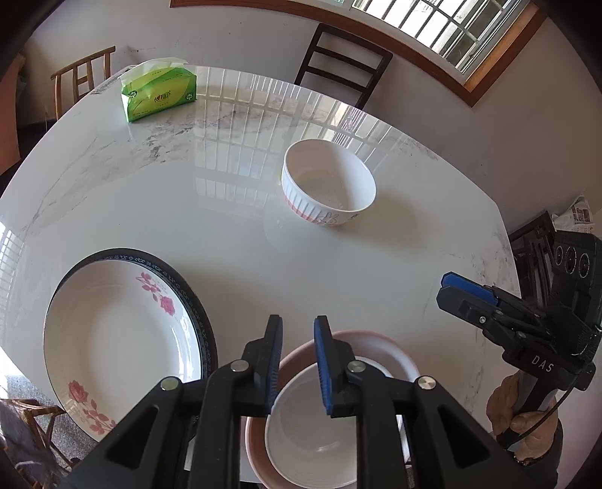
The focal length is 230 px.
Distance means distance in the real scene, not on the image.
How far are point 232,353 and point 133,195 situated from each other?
21.7 cm

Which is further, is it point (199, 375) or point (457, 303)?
point (199, 375)

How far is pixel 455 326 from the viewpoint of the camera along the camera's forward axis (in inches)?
11.50

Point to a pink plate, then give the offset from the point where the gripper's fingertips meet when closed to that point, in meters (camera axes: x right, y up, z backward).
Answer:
(384, 340), offset (0.067, -0.027, -0.030)

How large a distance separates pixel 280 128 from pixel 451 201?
400 mm

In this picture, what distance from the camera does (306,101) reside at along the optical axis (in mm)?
405

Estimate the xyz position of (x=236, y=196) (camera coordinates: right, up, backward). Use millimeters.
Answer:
(-73, 77, -263)

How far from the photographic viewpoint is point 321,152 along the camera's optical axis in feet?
0.881

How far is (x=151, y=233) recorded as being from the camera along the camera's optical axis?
0.214 metres

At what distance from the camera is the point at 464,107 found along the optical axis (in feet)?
2.404

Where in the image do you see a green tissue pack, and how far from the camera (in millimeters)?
(160, 94), 251 millimeters

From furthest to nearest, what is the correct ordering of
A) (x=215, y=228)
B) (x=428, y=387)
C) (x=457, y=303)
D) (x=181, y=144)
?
(x=181, y=144) → (x=215, y=228) → (x=457, y=303) → (x=428, y=387)

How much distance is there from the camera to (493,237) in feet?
1.504

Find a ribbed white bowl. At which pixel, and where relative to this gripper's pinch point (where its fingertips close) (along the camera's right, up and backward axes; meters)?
(329, 182), offset (0.044, 0.137, -0.163)

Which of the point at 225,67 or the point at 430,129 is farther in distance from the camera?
the point at 430,129

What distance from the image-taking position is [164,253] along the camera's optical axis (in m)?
0.211

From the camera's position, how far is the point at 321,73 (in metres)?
0.750

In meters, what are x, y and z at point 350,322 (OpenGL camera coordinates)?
(0.059, -0.069, -0.244)

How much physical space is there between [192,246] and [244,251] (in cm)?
5.6

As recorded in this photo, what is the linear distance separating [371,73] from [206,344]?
43.36 inches
